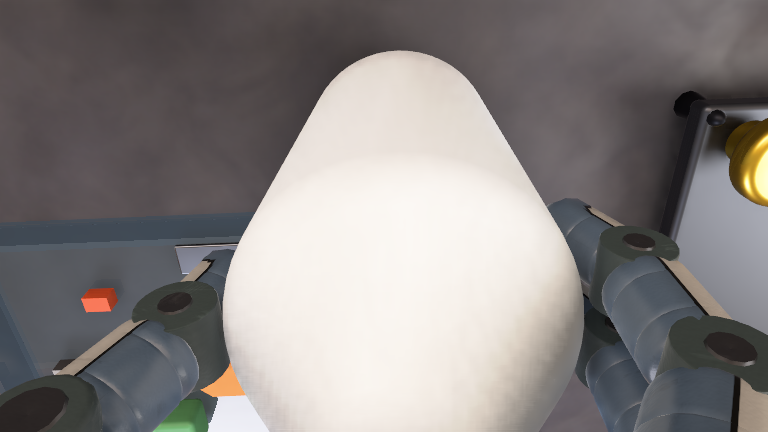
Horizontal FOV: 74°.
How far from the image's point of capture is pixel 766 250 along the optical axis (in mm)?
233

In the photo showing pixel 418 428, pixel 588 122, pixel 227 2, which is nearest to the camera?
pixel 418 428

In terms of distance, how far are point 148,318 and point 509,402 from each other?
64mm

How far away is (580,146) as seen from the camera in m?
0.23

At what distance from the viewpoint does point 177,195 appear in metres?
0.23

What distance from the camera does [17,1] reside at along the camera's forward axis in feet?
0.64

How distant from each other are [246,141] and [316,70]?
4.4cm

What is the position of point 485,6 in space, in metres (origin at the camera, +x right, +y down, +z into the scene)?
(0.040, -0.082, 0.199)

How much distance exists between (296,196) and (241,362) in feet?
0.10

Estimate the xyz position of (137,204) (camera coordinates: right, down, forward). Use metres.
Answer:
(-0.114, -0.005, 0.235)

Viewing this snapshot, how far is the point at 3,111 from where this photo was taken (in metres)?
0.21

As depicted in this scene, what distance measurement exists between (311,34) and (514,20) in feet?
0.27

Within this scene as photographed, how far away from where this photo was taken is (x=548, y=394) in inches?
3.15

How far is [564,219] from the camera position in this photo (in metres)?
0.10

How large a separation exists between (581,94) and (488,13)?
2.12 inches

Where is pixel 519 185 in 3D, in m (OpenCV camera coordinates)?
(0.024, -0.005, 0.090)

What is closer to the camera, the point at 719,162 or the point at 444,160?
the point at 444,160

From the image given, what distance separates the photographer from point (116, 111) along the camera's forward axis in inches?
8.43

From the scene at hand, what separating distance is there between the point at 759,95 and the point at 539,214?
0.647ft

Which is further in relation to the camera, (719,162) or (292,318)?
(719,162)

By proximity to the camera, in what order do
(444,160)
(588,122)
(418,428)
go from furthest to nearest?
(588,122) → (444,160) → (418,428)

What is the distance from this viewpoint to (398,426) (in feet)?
0.20

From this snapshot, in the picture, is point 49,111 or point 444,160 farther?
point 49,111
